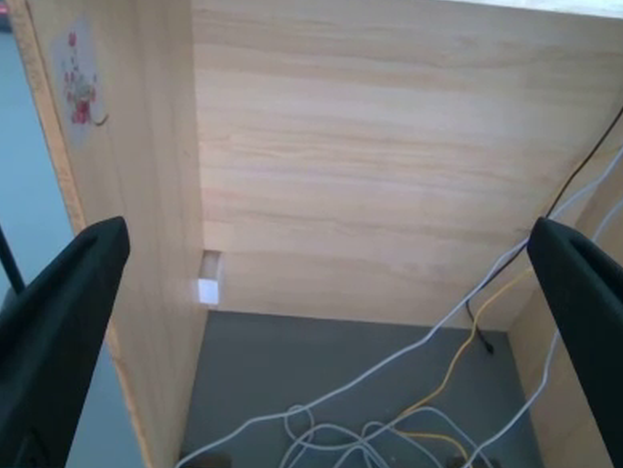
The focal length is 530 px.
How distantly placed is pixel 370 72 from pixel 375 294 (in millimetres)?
548

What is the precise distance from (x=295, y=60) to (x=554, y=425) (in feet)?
2.88

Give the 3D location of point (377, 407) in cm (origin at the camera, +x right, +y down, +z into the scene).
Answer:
(14.3, 38.0, 117.1)

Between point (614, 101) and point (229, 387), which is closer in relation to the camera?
point (614, 101)

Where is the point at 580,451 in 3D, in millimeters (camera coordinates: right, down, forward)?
(507, 411, 1025)

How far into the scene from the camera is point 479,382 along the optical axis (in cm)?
124.0

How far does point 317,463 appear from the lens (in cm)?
107.9

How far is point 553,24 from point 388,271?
572mm

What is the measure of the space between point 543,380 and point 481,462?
0.22 meters

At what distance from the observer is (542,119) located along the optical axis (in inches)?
37.10

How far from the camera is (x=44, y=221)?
1549 mm

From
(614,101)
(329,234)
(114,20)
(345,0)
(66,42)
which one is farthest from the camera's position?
(329,234)

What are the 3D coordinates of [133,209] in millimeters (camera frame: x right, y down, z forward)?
(-187, -25, 567)

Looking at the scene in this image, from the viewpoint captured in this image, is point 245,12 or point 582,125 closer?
point 245,12

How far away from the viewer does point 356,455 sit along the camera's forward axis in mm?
1098

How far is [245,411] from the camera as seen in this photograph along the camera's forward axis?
1.14m

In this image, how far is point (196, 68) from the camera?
874mm

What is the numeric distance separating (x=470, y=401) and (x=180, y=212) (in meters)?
0.78

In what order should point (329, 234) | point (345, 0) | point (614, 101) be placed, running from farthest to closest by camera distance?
point (329, 234)
point (614, 101)
point (345, 0)

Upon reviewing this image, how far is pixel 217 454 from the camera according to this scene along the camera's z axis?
3.510 feet

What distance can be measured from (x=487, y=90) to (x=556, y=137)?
166mm

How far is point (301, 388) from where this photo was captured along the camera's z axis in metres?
1.18

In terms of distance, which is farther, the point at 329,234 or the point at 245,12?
the point at 329,234
